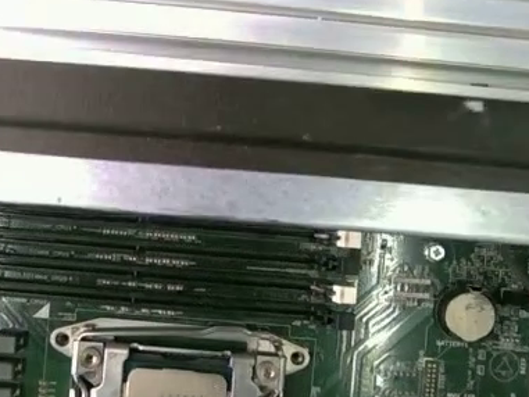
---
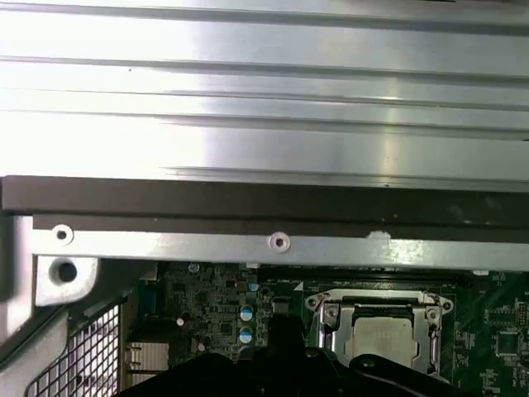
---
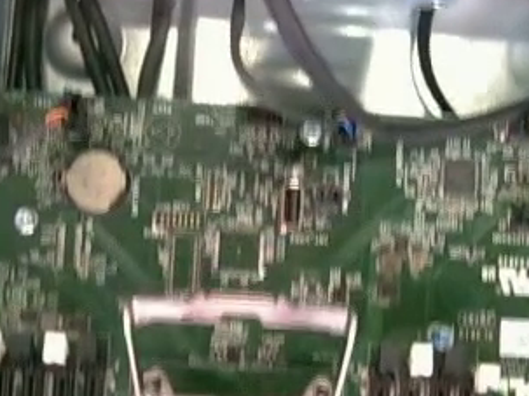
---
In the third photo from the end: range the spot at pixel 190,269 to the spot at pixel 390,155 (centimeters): 15
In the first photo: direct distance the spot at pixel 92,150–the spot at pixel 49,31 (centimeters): 19
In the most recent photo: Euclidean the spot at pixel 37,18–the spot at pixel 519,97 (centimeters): 18
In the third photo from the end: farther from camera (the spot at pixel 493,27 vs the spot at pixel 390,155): spot at pixel 493,27
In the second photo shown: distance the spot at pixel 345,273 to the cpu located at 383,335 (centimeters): 5
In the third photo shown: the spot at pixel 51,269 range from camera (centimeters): 23
